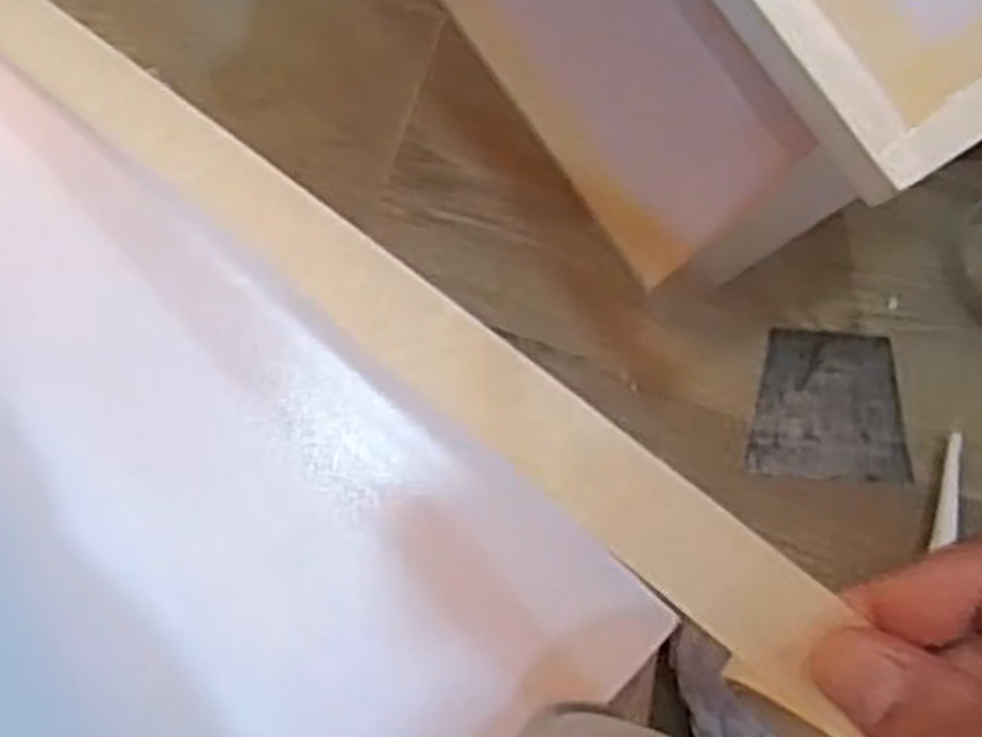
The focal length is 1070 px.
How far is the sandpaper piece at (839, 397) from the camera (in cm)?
71.6
